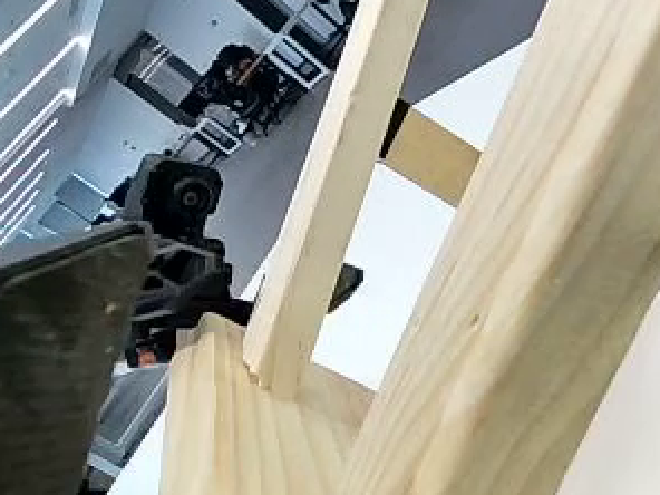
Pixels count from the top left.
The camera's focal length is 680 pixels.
Between the spot at pixel (295, 375) and the spot at pixel (580, 418), the greater distance from the camera belongs to the spot at pixel (295, 375).
The spot at pixel (547, 190) lies at roughly 8.9 centimetres from the camera.
The straight-line distance between the spot at pixel (103, 315) and the spot at pixel (609, 14) is 8.0 centimetres.
The picture puts the spot at pixel (609, 14) at a depth of 9.0 centimetres.
By my estimate, the spot at pixel (103, 315) is 9.2 centimetres from the camera.
The distance between the lens and the spot at pixel (527, 277) is 8.7 centimetres.
